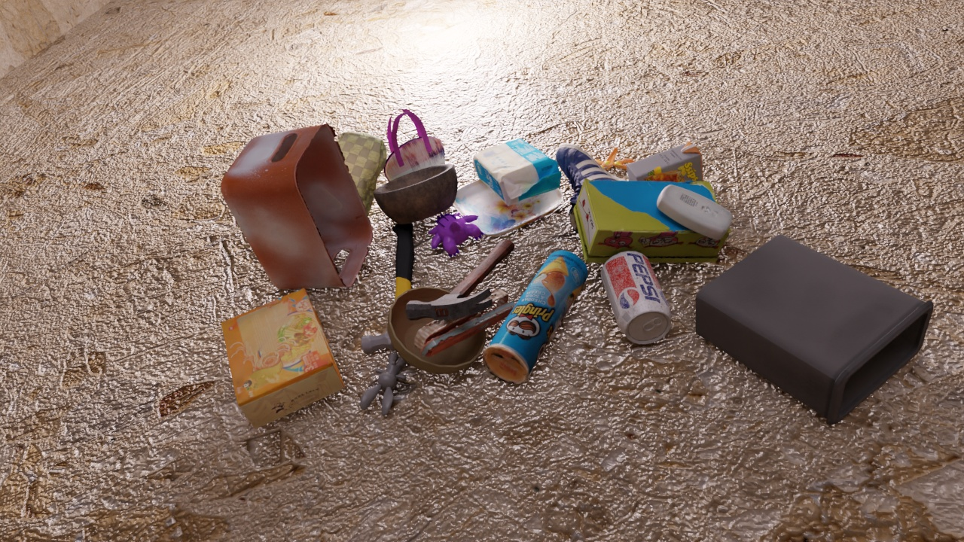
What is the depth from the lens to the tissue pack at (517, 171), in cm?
132.0
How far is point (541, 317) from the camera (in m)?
1.00
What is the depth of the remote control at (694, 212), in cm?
105.3
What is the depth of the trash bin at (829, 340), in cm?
92.8
